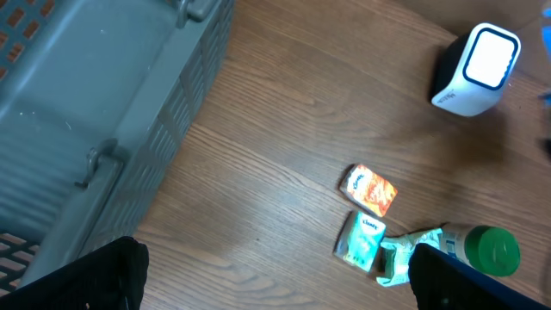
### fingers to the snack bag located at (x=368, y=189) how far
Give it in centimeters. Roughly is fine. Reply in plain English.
Distance from the claw tips to the snack bag located at (x=368, y=189) is estimated at 36 cm.

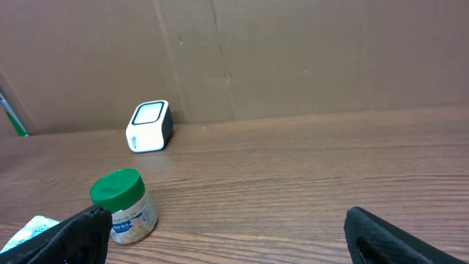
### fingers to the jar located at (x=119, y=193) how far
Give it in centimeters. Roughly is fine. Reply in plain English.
Distance from the claw tips to the jar located at (x=119, y=193) is estimated at 25 cm.

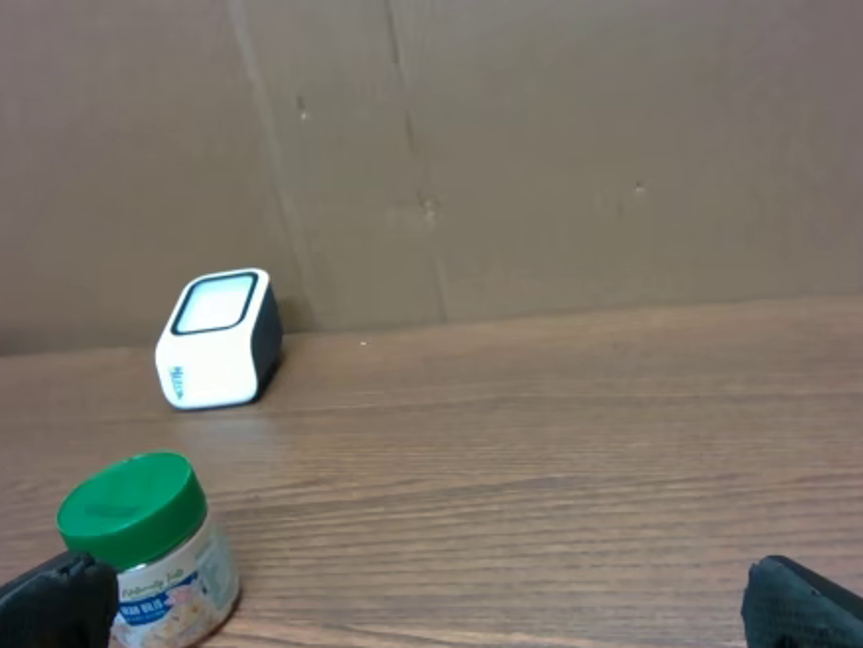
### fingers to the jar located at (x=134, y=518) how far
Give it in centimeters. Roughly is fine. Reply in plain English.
Distance from the claw tips to the jar located at (x=134, y=518) is estimated at 25 cm.

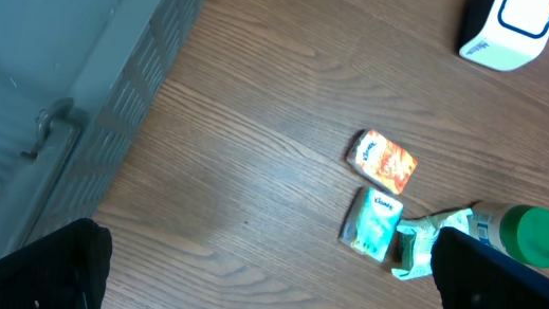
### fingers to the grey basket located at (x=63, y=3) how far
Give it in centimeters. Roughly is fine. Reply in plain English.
Distance from the claw tips to the grey basket located at (x=63, y=3) is estimated at 42 cm.

